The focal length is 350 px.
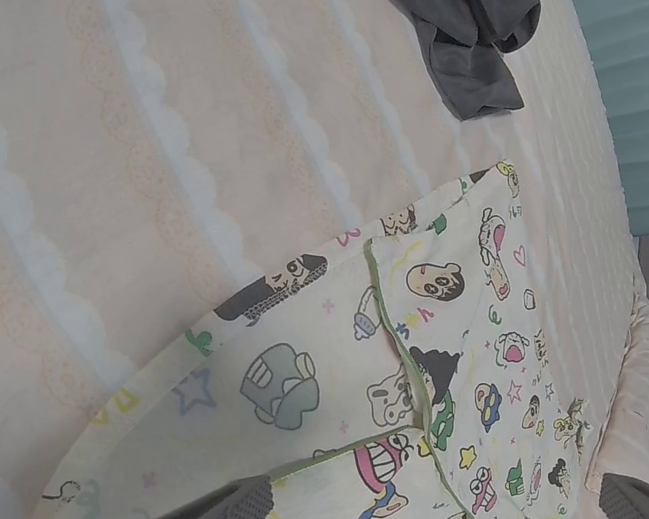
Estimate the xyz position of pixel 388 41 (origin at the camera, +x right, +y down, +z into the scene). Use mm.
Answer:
(42, -178, 266)

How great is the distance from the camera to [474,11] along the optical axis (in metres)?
0.303

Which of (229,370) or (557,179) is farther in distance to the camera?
(557,179)

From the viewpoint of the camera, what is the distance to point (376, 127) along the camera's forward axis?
0.247 meters

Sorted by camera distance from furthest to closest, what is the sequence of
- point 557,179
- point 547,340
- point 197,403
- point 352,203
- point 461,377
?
point 557,179 → point 547,340 → point 461,377 → point 352,203 → point 197,403

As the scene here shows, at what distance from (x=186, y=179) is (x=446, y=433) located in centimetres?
24.7

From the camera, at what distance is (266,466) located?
17.2 cm

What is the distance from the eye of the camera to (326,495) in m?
0.184

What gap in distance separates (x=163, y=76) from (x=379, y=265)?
0.529 feet

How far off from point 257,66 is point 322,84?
0.148 feet

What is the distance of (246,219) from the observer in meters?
0.189

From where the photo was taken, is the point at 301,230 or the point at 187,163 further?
the point at 301,230

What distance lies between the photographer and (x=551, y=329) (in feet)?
1.297

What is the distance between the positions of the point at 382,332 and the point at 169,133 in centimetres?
16.7

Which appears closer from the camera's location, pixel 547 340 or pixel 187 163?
pixel 187 163

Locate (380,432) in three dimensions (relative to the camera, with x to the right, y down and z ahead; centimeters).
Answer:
(3.3, 11.5, 21.7)

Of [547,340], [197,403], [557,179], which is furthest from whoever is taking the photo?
[557,179]

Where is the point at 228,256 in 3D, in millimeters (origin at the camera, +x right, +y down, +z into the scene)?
(-48, -2, 182)

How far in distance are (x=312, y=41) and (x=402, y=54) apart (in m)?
0.090

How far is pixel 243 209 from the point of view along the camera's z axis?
188 millimetres

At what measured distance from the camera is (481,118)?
0.334 metres

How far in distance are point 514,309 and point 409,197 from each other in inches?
6.81

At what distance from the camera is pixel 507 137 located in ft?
1.192
